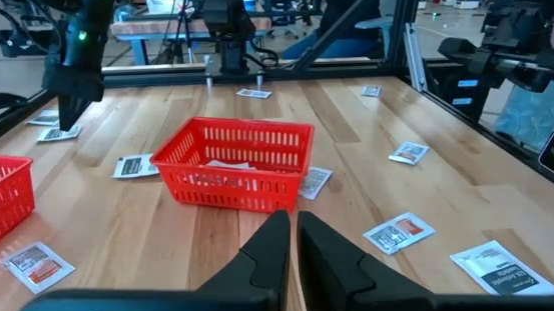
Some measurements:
the red basket at pixel (x=270, y=144) along-axis distance ahead of gripper: 27.4cm.
the white packet at pixel (x=35, y=264) alignment move from the gripper axis: 21.3cm to the left / 11.6cm down.
the red basket at pixel (x=270, y=144) sideways correction: 0.8cm to the left.
fingertips to the white packet at pixel (x=35, y=264) along approach axis: 13.8cm.
